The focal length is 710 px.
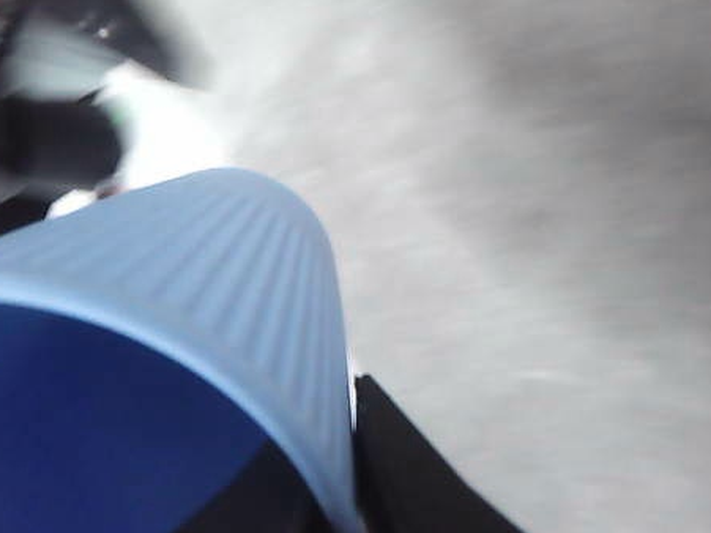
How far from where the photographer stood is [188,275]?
9.5cm

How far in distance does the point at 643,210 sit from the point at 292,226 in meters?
0.108

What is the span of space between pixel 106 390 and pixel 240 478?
0.261ft

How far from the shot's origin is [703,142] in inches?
7.67

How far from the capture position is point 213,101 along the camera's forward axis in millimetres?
377

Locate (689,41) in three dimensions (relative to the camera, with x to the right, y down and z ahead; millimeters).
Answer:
(93, -62, 197)

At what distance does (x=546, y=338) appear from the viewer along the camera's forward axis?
229 mm

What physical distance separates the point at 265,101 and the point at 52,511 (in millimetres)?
241

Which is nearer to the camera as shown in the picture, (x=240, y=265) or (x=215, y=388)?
(x=240, y=265)

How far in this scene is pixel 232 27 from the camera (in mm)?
364

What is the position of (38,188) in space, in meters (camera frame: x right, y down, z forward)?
(-0.194, -0.048, 0.434)

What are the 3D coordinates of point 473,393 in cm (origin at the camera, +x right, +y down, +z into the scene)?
(4.1, 4.4, 25.0)

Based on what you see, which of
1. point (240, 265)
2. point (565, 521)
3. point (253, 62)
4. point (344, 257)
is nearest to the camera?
point (240, 265)

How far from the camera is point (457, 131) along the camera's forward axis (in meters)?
0.256

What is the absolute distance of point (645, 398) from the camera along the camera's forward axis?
0.675 ft

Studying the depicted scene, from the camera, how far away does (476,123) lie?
25.0cm

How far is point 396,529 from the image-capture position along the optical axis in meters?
0.080

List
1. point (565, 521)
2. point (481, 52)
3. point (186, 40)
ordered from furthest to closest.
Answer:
point (186, 40)
point (481, 52)
point (565, 521)

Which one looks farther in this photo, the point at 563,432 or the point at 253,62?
the point at 253,62

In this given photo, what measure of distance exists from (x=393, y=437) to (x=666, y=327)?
12.9 centimetres

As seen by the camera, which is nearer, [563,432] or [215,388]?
[215,388]

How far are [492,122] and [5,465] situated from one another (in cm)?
18.0

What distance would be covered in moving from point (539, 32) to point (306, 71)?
0.396ft
